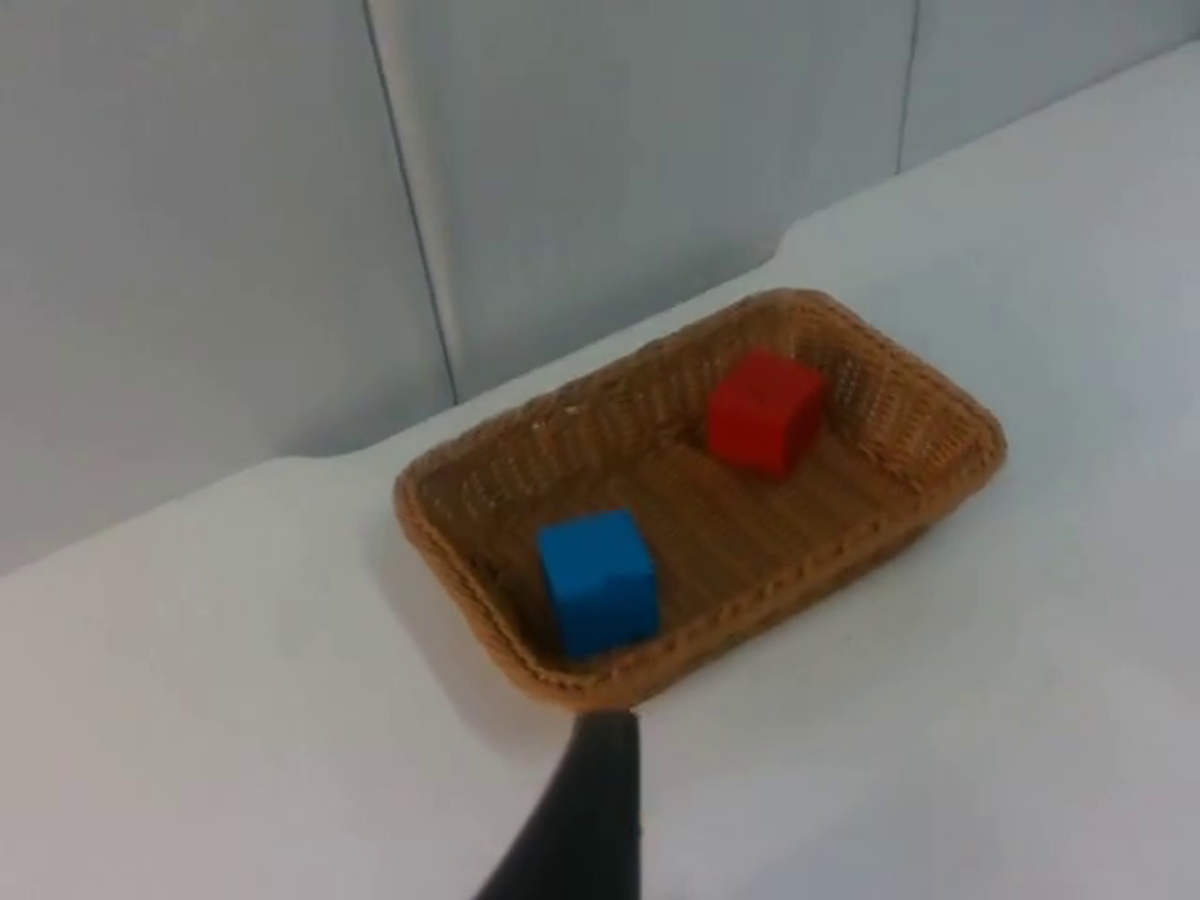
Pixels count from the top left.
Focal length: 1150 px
The blue cube seen at column 602, row 582 is the target; the vertical direction the solid red cube seen at column 769, row 404 needs to travel in the image is down.
The way the basket seen at column 747, row 548 must go, vertically in the frame, to land at the solid red cube seen at column 769, row 404 is up.
